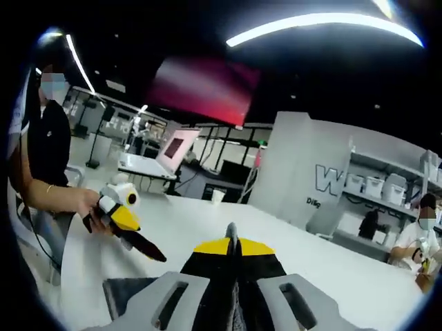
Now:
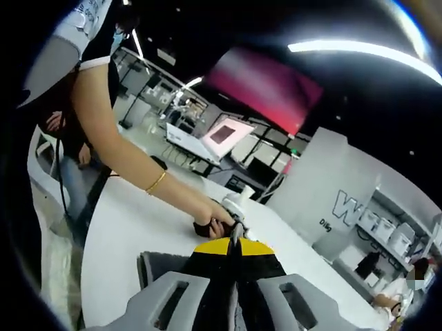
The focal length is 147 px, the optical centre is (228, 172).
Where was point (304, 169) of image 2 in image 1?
[275, 156]
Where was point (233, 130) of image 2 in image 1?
[182, 140]
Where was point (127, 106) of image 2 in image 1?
[90, 145]
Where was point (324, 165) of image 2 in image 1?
[293, 146]
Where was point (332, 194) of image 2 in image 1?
[310, 171]
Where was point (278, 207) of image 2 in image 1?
[261, 201]
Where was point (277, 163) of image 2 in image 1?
[248, 158]
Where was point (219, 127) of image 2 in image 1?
[170, 142]
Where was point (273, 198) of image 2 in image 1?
[253, 194]
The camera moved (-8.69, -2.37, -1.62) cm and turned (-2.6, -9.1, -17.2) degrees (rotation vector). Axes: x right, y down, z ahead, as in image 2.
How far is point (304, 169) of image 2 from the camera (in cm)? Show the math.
Same point in image 1: (275, 156)
Lens distortion: too large to triangulate
Estimated depth: about 301.3 cm
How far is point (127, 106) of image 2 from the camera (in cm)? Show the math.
Same point in image 1: (90, 145)
Lens distortion: too large to triangulate
Estimated depth: about 314.0 cm
